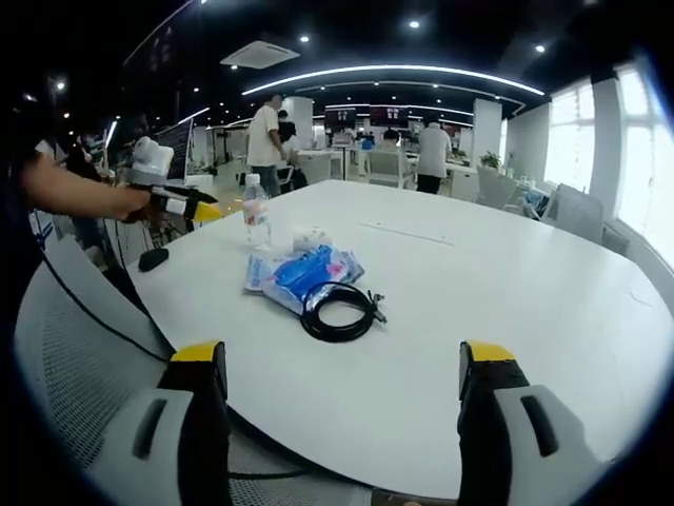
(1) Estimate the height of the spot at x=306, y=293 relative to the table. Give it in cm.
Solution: 2.5 cm
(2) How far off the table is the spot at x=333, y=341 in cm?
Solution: 0.0 cm
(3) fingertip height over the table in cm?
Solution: 13.6 cm
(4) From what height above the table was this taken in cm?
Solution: 24.5 cm
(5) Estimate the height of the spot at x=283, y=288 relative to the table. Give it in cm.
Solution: 3.6 cm
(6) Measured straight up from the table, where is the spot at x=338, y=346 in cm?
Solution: 0.0 cm
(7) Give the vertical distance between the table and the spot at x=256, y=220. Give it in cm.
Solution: 7.8 cm
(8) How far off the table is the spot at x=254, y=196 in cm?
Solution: 13.1 cm
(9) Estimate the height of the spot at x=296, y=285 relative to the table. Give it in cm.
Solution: 3.6 cm
